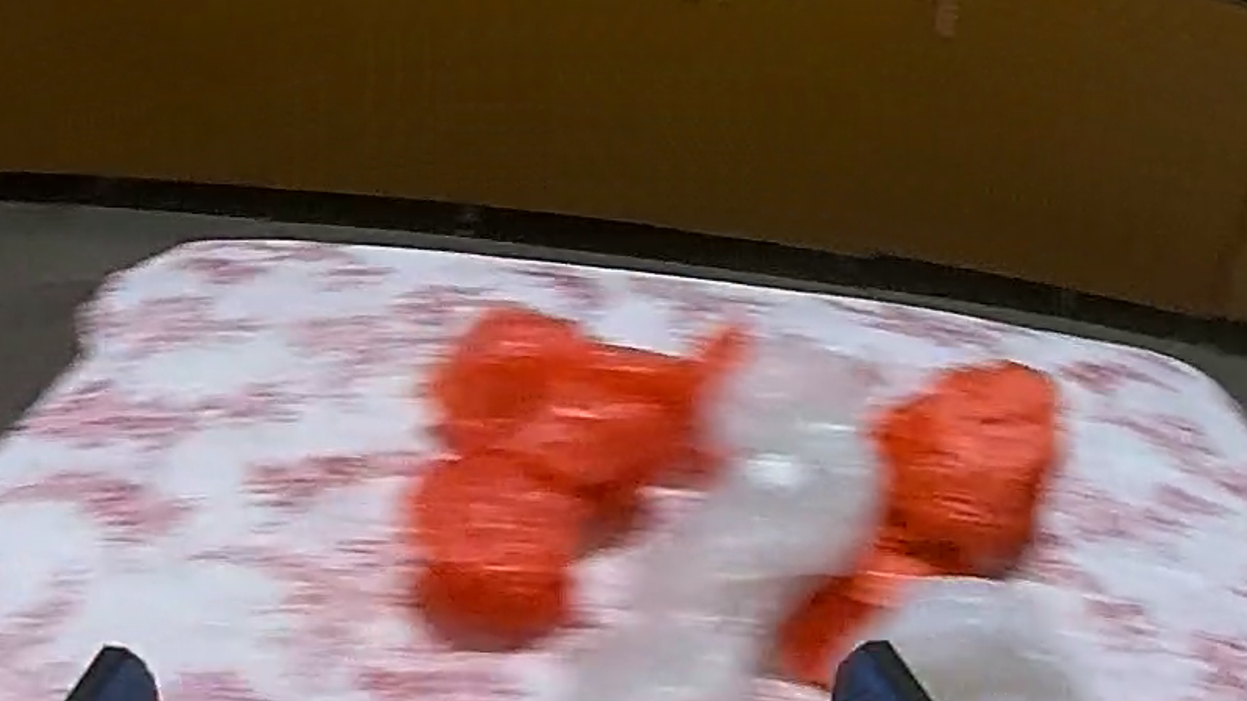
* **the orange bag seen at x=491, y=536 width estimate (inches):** 1.7
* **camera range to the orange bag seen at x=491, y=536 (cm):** 24.5
